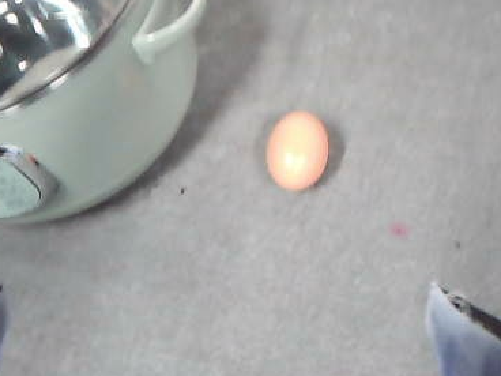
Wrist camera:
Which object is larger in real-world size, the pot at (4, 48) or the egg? The pot.
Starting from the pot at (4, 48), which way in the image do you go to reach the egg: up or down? Down.
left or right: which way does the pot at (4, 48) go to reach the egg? Right.
